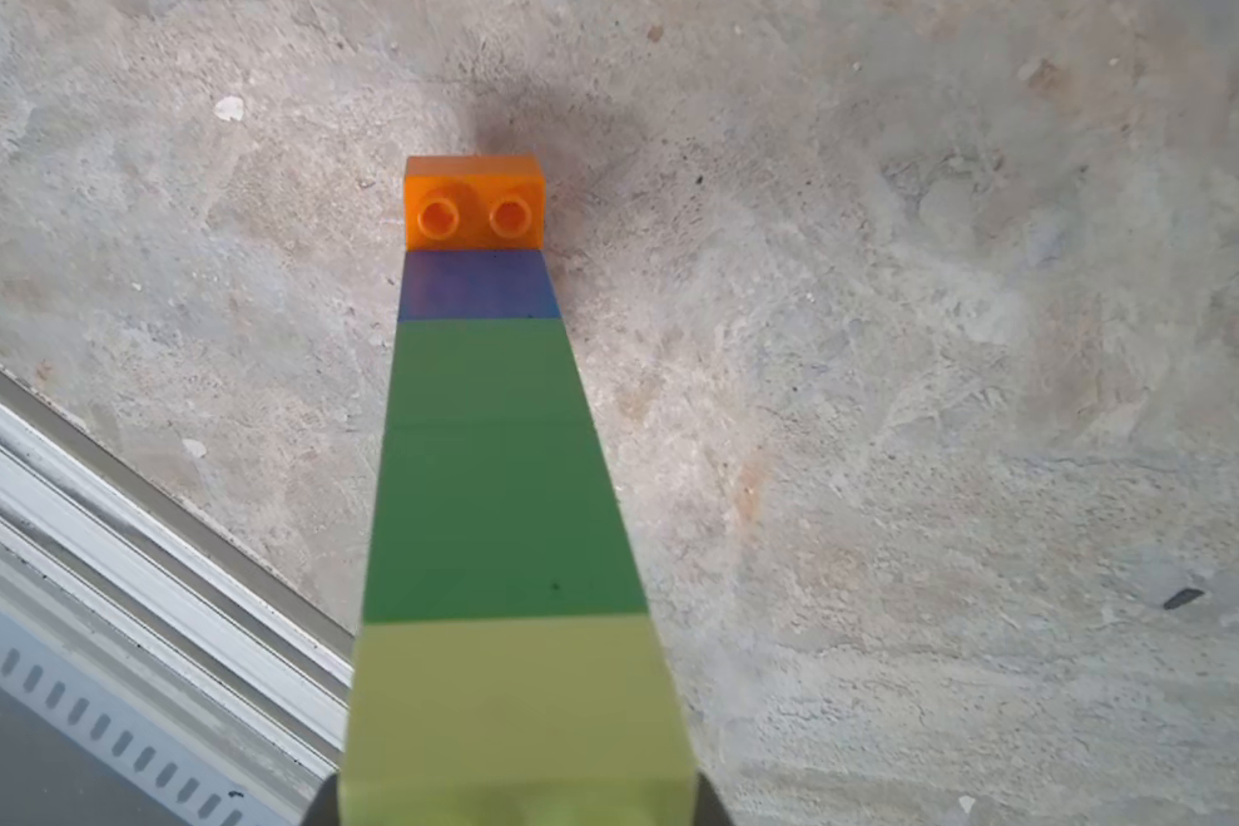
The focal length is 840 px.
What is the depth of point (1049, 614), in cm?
24.2
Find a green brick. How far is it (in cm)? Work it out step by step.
Location: (500, 538)
Edges: (374, 524), (619, 515)
Apparent span = sqrt((619 - 374)^2 + (524 - 515)^2) = 245 px
Actual span: about 3.0 cm
Distance from the camera = focal length * actual span / apparent span = 840 * 3.0 / 245 = 10.3 cm
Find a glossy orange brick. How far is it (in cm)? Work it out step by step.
Location: (475, 198)
Edges: (405, 203), (541, 201)
Apparent span = sqrt((541 - 405)^2 + (203 - 201)^2) = 136 px
Actual span: about 3.0 cm
Distance from the camera = focal length * actual span / apparent span = 840 * 3.0 / 136 = 18.5 cm
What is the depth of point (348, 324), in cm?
25.6
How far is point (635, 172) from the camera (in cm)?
21.9
